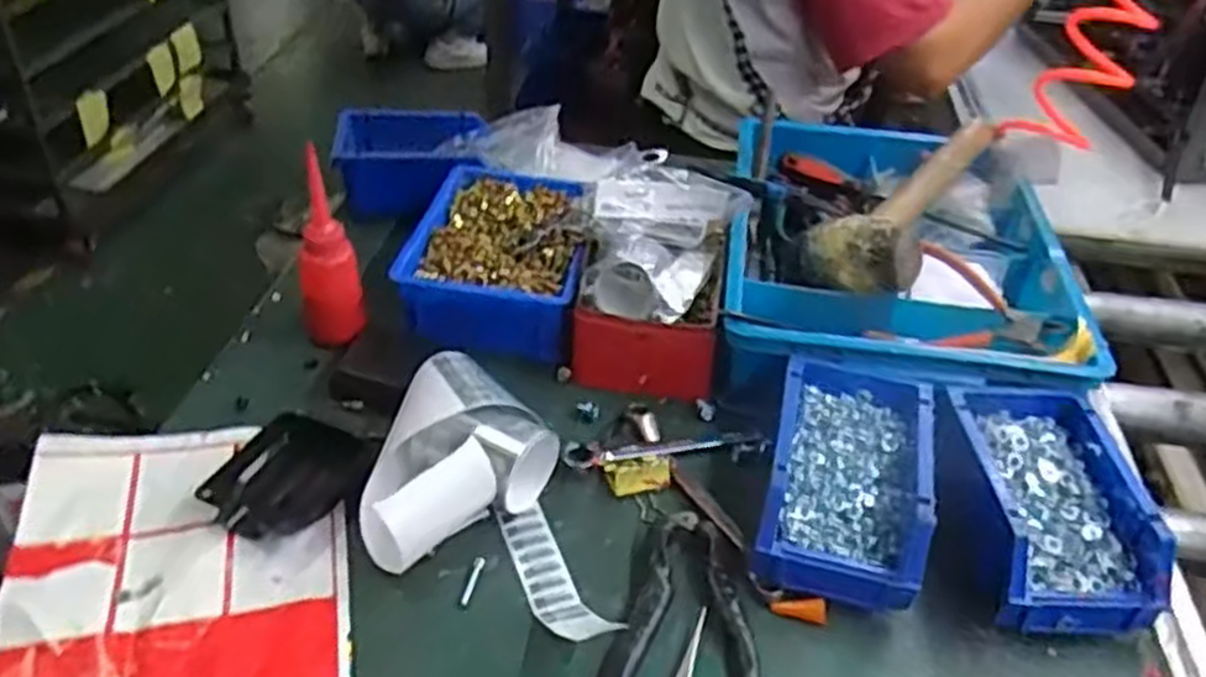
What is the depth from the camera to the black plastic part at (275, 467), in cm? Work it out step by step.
Opposite edges: (230, 531), (343, 429)
Physical size parallel to the image plane ≈ 10.4 cm
Apparent size = √((343 − 230)² + (531 − 429)²) = 152 px
Focal length ≈ 920 px
Depth = focal length × physical size / apparent size = 920 × 10.4 / 152 = 62.9 cm
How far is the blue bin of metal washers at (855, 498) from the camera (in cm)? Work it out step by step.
Opposite edges: (874, 374), (830, 601)
Physical size parallel to the image plane ≈ 15.6 cm
Apparent size = √((874 − 830)² + (601 − 374)²) = 231 px
Depth = focal length × physical size / apparent size = 920 × 15.6 / 231 = 62.1 cm
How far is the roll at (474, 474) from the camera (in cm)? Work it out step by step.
Opposite edges: (359, 527), (625, 626)
Physical size parallel to the image plane ≈ 18.6 cm
Apparent size = √((625 − 359)² + (626 − 527)²) = 284 px
Depth = focal length × physical size / apparent size = 920 × 18.6 / 284 = 60.3 cm
